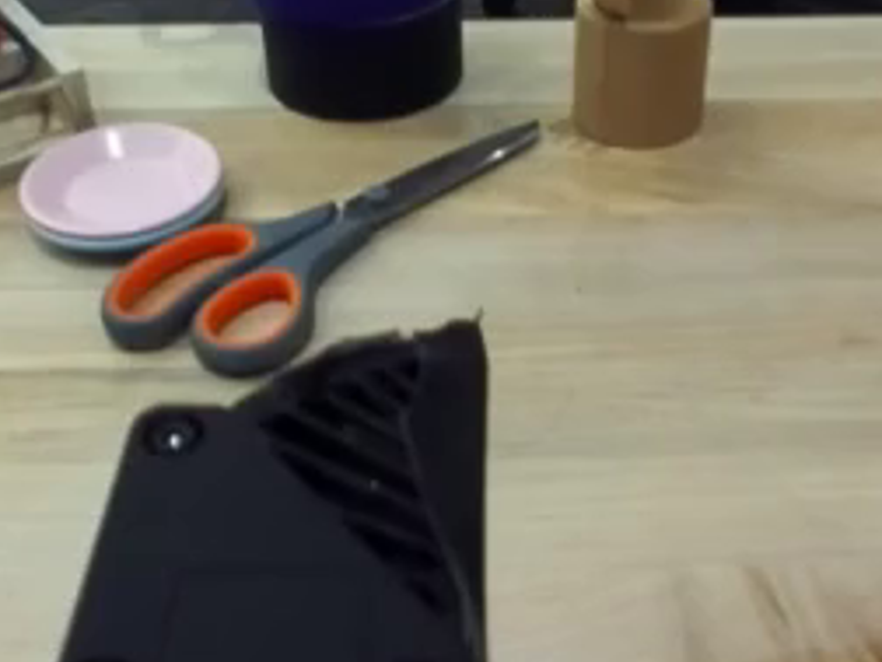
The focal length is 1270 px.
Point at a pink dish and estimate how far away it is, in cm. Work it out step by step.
Location: (120, 180)
Endpoints: (18, 194), (219, 165)
Size in the image = √((219 - 18)² + (194 - 165)²) = 203 px
Physical size ≈ 8.0 cm
Distance = focal length · physical size / size in the image = 1270 · 8.0 / 203 = 50.0 cm
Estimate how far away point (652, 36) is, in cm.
53.5
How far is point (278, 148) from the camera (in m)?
0.567
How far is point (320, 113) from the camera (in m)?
0.586
